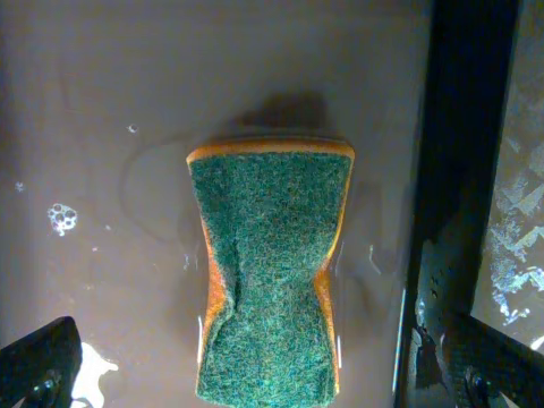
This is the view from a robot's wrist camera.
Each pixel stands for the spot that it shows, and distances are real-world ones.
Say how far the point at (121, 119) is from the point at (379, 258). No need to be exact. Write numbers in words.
Eleven centimetres
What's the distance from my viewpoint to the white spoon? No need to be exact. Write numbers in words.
Not found
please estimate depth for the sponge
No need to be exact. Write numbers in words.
Twelve centimetres
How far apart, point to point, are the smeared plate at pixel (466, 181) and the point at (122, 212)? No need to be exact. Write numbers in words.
Can't see any smeared plate
